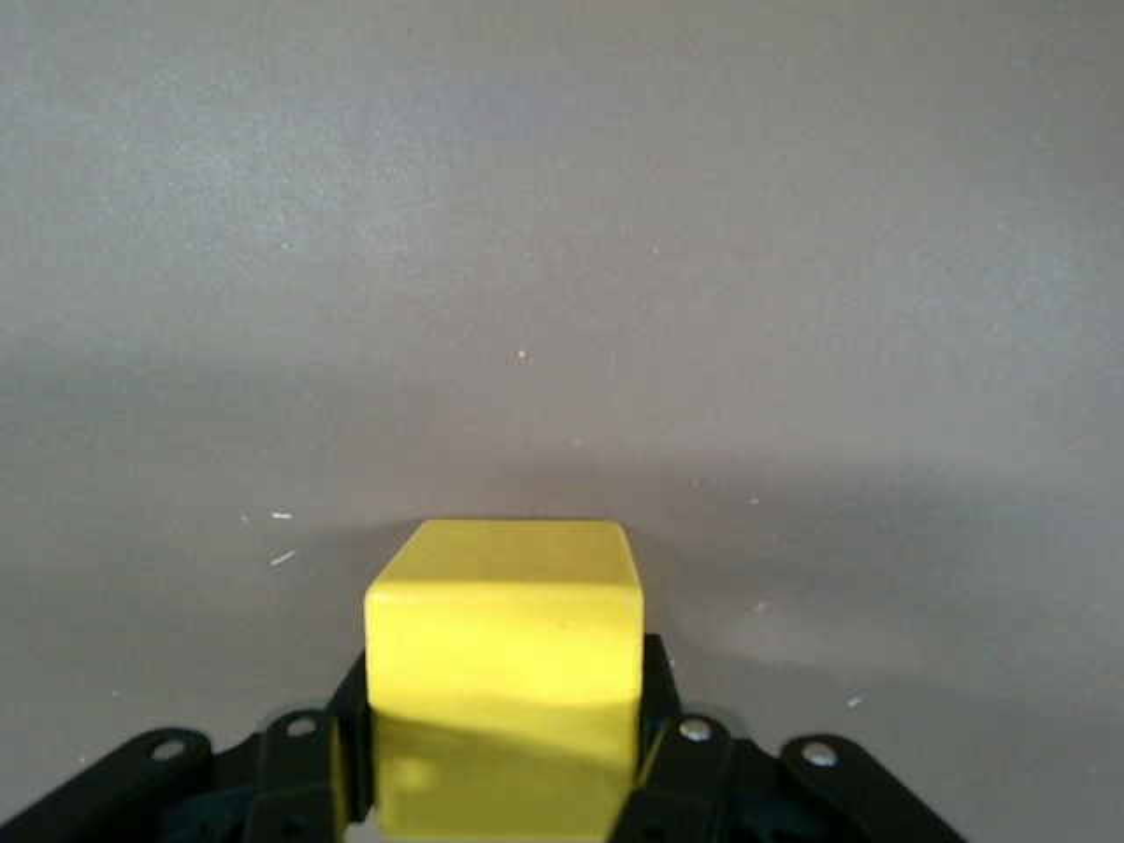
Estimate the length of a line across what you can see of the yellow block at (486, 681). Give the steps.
Physical size ≈ 4.9 cm
Endpoints: (367, 681), (641, 681)
Size in the image = 641 − 367 = 274 px
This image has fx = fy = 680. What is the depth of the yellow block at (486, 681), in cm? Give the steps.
Depth = focal length × physical size ÷ size in the image = 680 × 4.9 ÷ 274 = 12.2 cm
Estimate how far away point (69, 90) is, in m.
0.156
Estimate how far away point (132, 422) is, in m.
0.164
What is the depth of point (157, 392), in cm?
16.4
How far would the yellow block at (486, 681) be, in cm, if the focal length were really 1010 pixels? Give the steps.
Depth = focal length × physical size ÷ size in the image = 1010 × 4.9 ÷ 274 = 18.1 cm
